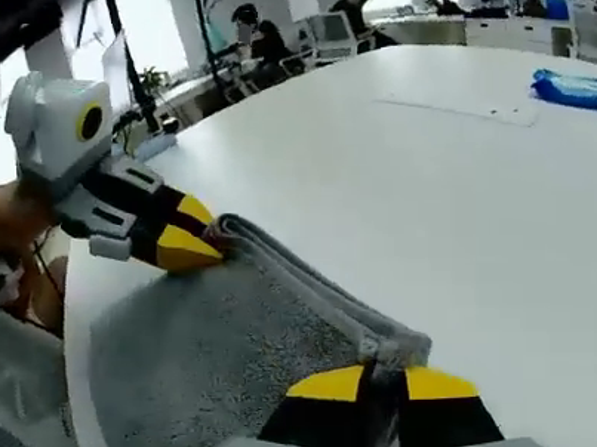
(1) I wonder if the spot at column 302, row 224 is further away from the camera than the spot at column 203, row 339. Yes or no?
Solution: yes
(2) Has the spot at column 154, row 92 got more than 100 centimetres of space between it and the camera? Yes or no?
Solution: yes
(3) Out of the spot at column 237, row 255 and the spot at column 514, row 280, which is closer in?
Solution: The spot at column 237, row 255 and the spot at column 514, row 280 differ in depth, and the closer of them is the spot at column 514, row 280.
(4) Let me know the depth of the spot at column 108, row 256.
Solution: Along the camera's viewing axis, the spot at column 108, row 256 is 17.9 centimetres out.
